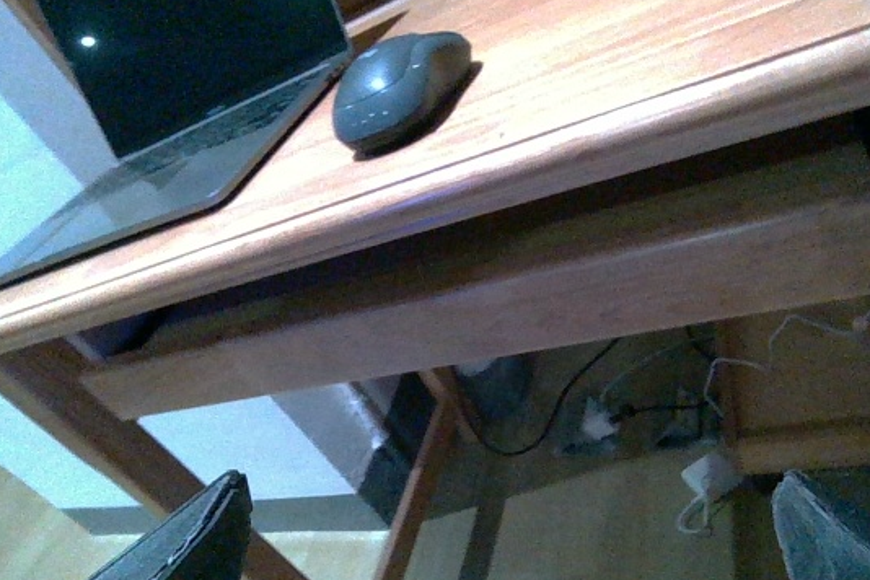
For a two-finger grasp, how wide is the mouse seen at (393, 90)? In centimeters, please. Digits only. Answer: 4.8
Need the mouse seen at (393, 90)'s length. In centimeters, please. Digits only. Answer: 7.7
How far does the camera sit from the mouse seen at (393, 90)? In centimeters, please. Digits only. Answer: 30.8
